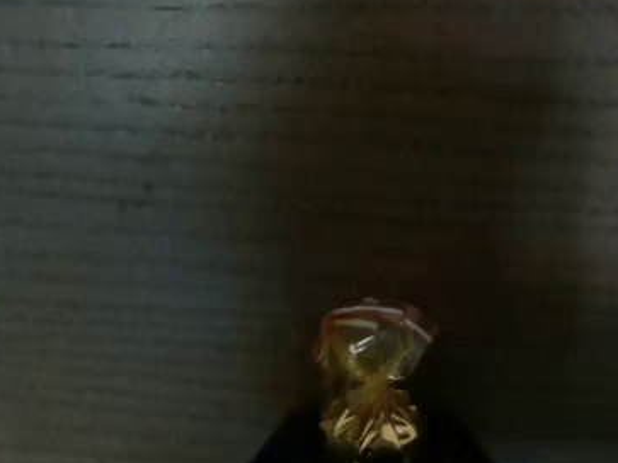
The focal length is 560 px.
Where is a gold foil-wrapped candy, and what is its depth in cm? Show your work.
Pixel: (377, 334)
Endpoints: (323, 418), (421, 420)
Span in pixels = sqrt((421 - 323)^2 + (420 - 418)^2) = 98 px
Physical span ≈ 1.5 cm
Distance from the camera = focal length * physical span / span in pixels = 560 * 1.5 / 98 = 8.6 cm
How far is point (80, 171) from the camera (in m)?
0.082
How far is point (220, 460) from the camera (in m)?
0.100
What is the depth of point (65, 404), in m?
0.096
